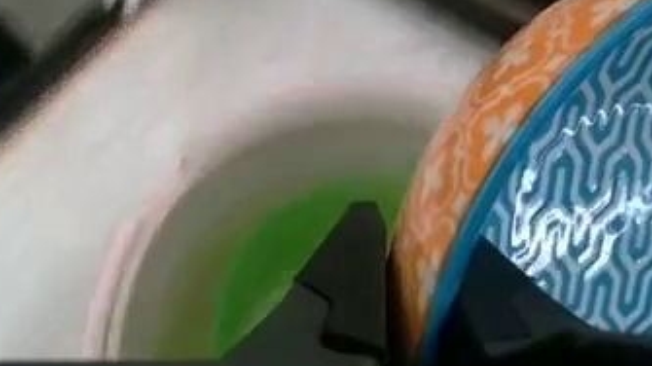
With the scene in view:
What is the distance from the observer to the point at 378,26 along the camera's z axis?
1.169ft

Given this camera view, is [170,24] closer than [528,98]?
No

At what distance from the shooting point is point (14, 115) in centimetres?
27.0

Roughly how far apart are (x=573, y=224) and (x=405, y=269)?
4.8cm

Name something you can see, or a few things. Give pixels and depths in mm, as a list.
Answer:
- green-lined bowl [255, 269]: 220 mm

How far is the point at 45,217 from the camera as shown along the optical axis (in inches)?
10.02

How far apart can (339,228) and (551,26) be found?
42mm

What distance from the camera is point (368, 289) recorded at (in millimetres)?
75

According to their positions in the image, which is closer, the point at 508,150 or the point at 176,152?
the point at 508,150

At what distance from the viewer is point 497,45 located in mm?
368

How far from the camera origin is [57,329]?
0.777 ft

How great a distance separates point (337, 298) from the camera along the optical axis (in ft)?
0.234

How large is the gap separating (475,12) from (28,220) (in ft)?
0.862

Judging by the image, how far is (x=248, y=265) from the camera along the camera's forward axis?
0.220 meters

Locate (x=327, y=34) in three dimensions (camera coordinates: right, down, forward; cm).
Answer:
(0.1, -8.2, 34.2)

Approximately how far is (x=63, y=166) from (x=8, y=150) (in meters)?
0.023

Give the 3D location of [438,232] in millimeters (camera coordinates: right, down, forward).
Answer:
(14, 6, 78)

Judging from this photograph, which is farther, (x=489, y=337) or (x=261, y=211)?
(x=261, y=211)
